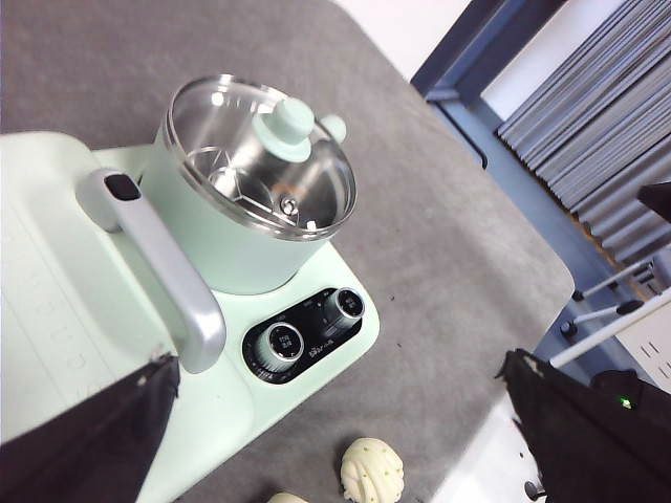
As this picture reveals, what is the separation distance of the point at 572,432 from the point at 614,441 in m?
0.013

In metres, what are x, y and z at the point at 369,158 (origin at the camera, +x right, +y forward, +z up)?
(0.041, 0.737, 0.145)

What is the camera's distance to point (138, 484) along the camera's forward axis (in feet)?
0.347

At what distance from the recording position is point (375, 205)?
0.671 meters

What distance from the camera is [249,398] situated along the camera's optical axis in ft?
0.992

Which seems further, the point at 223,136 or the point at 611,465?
the point at 223,136

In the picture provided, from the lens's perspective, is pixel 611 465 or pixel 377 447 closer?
pixel 611 465

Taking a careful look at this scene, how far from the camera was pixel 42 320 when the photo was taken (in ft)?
0.854

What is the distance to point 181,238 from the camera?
339 mm

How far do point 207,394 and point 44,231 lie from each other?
0.139 meters

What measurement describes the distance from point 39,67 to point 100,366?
0.369 m

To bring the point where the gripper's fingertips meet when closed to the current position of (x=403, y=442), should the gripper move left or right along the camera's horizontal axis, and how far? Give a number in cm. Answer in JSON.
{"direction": "right", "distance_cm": 5.7}

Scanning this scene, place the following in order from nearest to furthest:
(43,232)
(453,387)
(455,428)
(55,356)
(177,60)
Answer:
(55,356) → (43,232) → (455,428) → (453,387) → (177,60)

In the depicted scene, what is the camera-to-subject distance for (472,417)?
536 millimetres

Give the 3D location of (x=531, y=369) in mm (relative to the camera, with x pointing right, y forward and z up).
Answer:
(42, 106, -26)

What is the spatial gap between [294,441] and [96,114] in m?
0.372

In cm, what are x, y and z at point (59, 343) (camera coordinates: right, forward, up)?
(-15.3, 25.8, -4.9)

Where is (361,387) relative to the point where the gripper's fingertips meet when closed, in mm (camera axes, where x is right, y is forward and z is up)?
(17, 350, -105)

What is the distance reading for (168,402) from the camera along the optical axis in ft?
0.387

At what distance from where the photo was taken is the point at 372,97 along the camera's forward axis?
0.868 m

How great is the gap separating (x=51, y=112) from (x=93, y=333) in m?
0.289

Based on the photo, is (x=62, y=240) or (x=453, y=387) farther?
(x=453, y=387)

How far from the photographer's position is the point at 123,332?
11.01 inches

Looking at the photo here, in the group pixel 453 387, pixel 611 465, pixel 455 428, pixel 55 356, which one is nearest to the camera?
pixel 611 465

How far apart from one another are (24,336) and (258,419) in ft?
0.497

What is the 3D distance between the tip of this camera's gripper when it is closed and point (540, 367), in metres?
0.046

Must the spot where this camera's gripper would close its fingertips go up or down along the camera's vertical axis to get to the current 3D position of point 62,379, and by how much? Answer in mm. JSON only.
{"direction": "down", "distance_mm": 37}
